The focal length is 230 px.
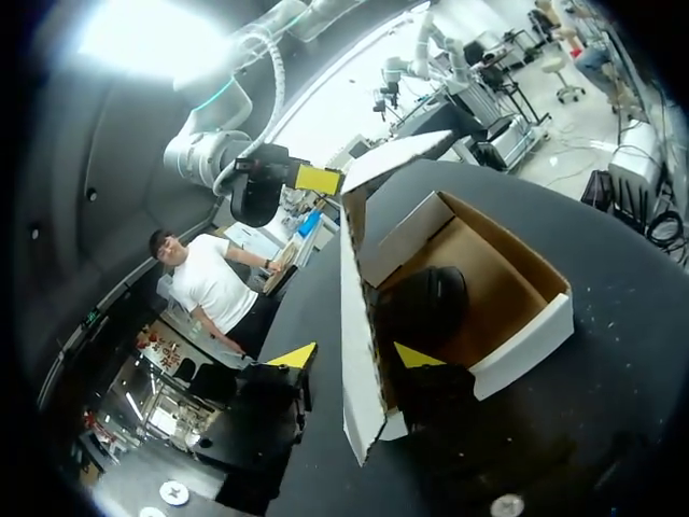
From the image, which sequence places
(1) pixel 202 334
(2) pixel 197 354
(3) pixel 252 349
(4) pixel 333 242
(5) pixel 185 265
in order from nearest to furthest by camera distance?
1. (4) pixel 333 242
2. (5) pixel 185 265
3. (3) pixel 252 349
4. (2) pixel 197 354
5. (1) pixel 202 334

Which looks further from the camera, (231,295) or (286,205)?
(286,205)

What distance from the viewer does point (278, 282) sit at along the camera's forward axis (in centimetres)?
146.1

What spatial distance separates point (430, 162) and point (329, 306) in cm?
39.8

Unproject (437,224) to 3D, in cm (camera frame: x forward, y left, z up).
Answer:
(25.1, -9.7, 4.9)

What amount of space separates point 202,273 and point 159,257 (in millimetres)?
374

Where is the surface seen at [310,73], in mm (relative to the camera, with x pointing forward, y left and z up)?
(3000, 813, 3559)

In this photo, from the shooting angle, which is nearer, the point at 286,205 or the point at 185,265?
the point at 185,265

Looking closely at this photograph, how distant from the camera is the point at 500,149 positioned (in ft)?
3.76

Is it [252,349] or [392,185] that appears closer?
[392,185]

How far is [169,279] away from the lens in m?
2.31

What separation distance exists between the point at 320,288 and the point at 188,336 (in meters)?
3.08

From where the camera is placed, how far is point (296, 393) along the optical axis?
72 mm

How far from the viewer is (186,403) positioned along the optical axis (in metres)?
2.24

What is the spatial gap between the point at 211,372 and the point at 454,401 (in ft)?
6.50

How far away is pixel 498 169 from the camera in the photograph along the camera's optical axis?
128.5cm

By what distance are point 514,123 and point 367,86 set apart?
3434 millimetres

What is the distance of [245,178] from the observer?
0.23 metres

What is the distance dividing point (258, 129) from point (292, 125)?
2.229 ft

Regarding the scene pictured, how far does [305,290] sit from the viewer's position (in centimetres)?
65.0

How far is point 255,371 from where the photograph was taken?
3.06 inches

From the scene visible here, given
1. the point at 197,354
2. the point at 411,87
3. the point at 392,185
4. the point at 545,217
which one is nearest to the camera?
the point at 545,217

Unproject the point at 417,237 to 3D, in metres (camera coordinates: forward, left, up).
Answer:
(0.257, -0.073, 0.034)
